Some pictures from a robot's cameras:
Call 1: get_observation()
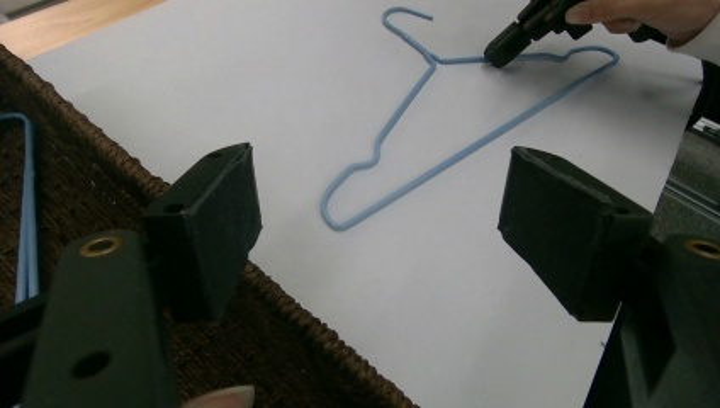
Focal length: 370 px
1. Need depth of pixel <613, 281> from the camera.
It's roughly 7.8 centimeters from the lens.
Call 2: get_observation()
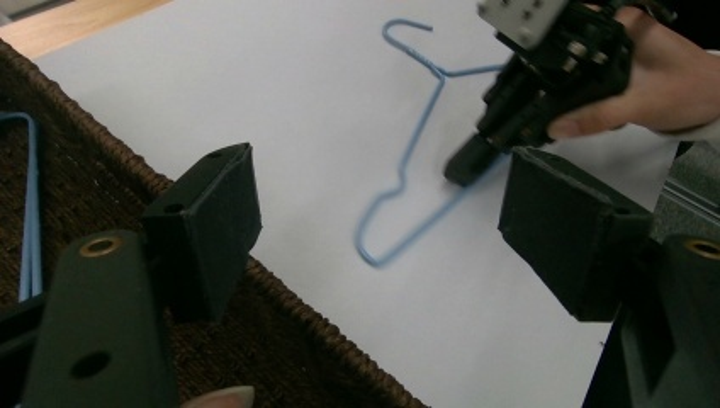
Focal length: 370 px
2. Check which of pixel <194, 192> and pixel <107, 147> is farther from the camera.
The more distant is pixel <107, 147>.
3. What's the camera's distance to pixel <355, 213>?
I'd say 27.1 centimeters.
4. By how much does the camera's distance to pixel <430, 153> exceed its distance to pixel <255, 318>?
That's about 13.6 centimeters.
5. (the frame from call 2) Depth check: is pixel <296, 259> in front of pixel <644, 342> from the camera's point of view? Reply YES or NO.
NO
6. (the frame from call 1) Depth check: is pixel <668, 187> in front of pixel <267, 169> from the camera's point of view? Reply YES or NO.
NO
